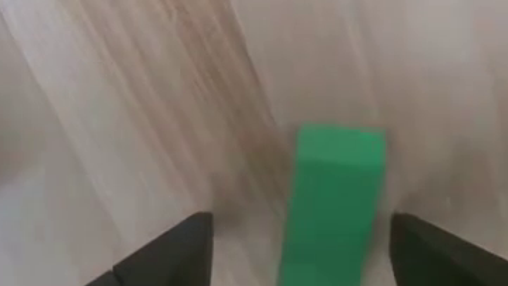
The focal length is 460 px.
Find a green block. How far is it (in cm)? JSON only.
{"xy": [341, 157], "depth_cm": 8.8}
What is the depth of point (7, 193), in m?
0.102
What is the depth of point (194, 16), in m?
0.086
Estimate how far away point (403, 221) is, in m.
0.095
